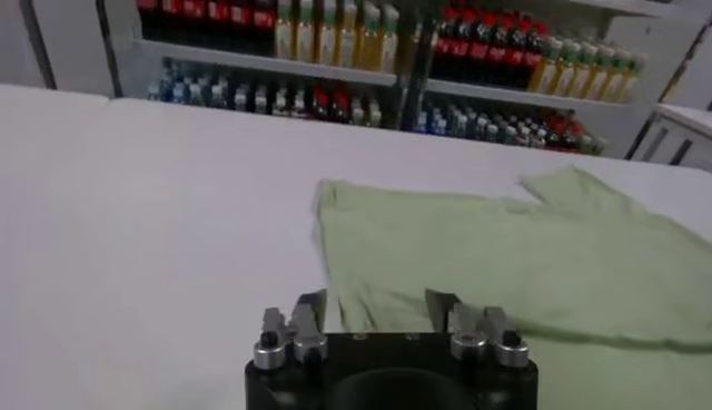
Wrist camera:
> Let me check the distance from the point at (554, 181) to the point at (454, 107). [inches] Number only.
38.1
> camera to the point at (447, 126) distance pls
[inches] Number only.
58.5
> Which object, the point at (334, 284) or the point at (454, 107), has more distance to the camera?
point at (454, 107)
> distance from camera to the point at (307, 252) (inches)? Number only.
15.3
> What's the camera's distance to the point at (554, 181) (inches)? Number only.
24.4
